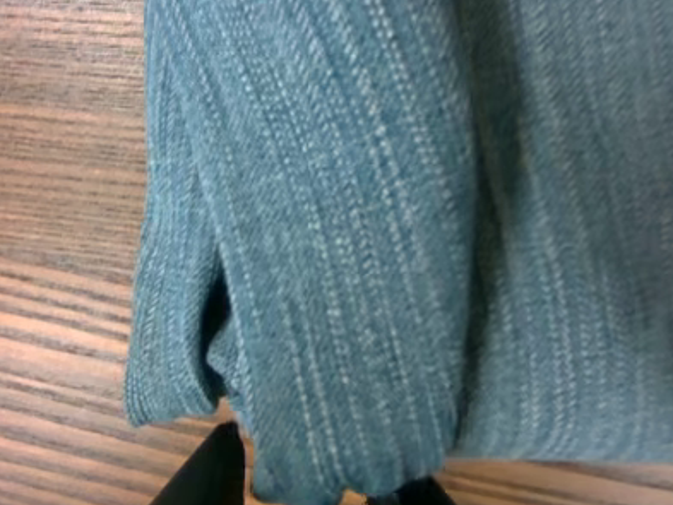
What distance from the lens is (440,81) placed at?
0.07 metres

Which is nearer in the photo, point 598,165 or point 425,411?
point 425,411

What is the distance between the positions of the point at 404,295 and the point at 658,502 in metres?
0.10

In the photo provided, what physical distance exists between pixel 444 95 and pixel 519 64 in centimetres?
3.1

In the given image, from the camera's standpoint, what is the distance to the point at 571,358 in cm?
9.6

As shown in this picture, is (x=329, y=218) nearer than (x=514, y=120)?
Yes

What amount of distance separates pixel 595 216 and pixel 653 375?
2.9 centimetres

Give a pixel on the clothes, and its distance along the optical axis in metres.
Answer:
(326, 290), 0.077 metres

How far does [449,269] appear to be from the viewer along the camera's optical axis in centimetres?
7.8

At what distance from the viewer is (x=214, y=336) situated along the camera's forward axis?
0.09m

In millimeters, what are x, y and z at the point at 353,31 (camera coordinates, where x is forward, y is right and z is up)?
(71, 2, 28)

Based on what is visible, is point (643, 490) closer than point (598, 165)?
No

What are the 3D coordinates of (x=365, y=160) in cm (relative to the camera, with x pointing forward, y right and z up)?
(7.4, 0.4, 1.2)

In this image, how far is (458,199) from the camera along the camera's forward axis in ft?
0.25

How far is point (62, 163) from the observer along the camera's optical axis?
12.7 centimetres

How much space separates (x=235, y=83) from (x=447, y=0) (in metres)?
0.03

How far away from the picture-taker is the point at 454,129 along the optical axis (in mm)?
75

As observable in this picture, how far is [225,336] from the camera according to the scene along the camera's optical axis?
0.09 m
